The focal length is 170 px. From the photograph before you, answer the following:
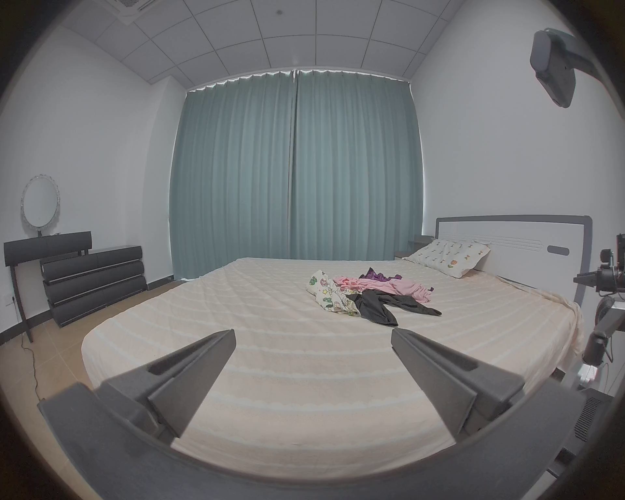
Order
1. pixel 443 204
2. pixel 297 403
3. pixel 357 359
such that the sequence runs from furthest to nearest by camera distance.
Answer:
1. pixel 443 204
2. pixel 357 359
3. pixel 297 403

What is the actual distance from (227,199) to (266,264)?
42.74 inches

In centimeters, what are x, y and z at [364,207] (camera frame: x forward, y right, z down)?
(184.0, 60.3, -49.1)

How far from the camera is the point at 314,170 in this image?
1.789m

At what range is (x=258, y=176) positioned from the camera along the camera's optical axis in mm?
1790

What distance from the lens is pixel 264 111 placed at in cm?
168.7

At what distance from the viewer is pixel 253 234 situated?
186.8 centimetres

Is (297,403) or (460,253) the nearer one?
(297,403)

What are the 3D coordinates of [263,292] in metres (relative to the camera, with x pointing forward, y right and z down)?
(0.731, -0.218, 0.189)

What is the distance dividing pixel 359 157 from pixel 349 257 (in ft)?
3.872

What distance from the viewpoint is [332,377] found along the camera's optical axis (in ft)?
0.967

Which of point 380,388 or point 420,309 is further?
point 420,309

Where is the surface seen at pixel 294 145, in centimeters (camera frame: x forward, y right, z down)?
(175.6, -19.9, -121.7)

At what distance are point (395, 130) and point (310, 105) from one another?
1106 mm

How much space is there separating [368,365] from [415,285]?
49.4 centimetres

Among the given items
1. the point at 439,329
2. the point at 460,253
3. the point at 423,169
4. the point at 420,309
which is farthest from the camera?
the point at 423,169

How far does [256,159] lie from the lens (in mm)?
1767

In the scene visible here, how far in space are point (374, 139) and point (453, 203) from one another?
3.797 ft

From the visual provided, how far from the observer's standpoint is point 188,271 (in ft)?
6.435

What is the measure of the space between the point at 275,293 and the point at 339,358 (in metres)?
0.438

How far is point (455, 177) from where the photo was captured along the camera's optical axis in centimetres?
122.0

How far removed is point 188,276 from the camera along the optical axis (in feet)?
6.472

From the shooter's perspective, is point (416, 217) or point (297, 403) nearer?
point (297, 403)
